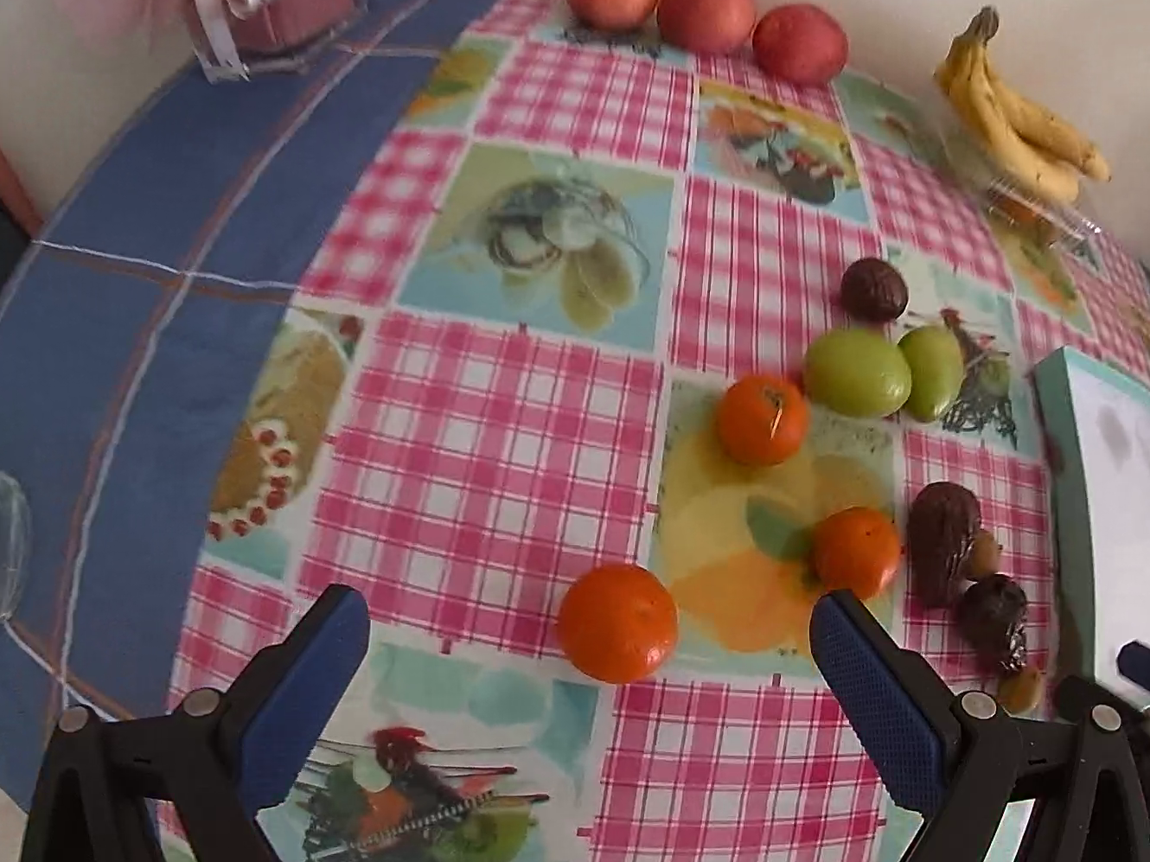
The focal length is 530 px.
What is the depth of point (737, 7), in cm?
29.0
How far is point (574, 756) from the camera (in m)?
0.16
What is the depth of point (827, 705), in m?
0.18
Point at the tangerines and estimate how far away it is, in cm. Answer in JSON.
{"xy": [617, 622], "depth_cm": 15.3}
